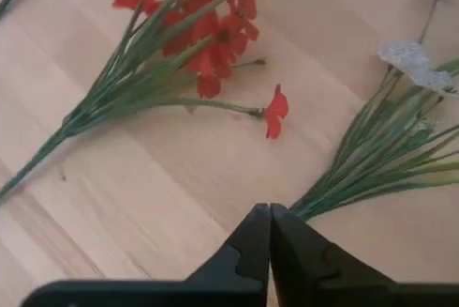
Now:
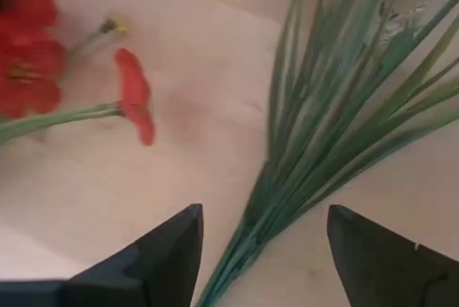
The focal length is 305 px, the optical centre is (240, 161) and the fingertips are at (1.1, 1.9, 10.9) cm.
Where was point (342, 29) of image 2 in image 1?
[393, 115]
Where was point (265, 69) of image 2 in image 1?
[341, 119]
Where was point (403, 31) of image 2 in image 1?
[425, 129]
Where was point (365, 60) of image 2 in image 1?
[401, 137]
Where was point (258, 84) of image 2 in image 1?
[332, 126]
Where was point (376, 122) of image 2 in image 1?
[394, 172]
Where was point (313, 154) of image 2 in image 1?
[353, 177]
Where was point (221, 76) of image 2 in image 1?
[313, 114]
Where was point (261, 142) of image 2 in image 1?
[326, 160]
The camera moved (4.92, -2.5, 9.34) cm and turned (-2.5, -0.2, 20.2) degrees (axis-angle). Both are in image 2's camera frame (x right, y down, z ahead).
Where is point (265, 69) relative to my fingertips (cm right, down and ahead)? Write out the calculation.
Same point in image 1: (341, 119)
Lens distortion: small
With the camera's turn undone = (341, 119) rotated by (2.5, 0.2, -20.2) degrees = (320, 73)
Shift in x = 320 − 265 = 55 px
Pixels from centre = 320 − 240 = 80 px
Depth = (focal length × move right − pixels from centre × move ahead) / shift = (305 × 4.92 − 80 × 9.34) / 55 = (1500.6 − 747.2) / 55 = 753.4 / 55 = 13.7 cm
Right of the camera = (x − centre x) × depth / focal length = (265 − 240) × 13.7 / 305 = 1.1 cm
Down from the camera = (y − centre y) × depth / focal length = (69 − 161) × 13.7 / 305 = -4.1 cm
Offset = (right, down, depth) − fingertips = (1.1, -4.1, 13.7) − (1.1, 1.9, 10.9) = (0.0, -6.0, 2.8) cm
Between the fingers? no
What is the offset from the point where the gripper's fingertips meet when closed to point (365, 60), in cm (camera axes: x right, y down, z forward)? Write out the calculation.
Same point in image 1: (401, 137)
Lens distortion: small, but there's too little parallax to triangulate reliably
Depth ≈ 13.0 cm
Right of the camera = (x − centre x) × depth / focal length = (365 − 240) × 13.0 / 305 = 5.3 cm
Down from the camera = (y − centre y) × depth / focal length = (60 − 161) × 13.0 / 305 = -4.3 cm
Offset = (right, down, depth) − fingertips = (5.3, -4.3, 13.0) − (1.1, 1.9, 10.9) = (4.2, -6.2, 2.1) cm
Between the fingers? no
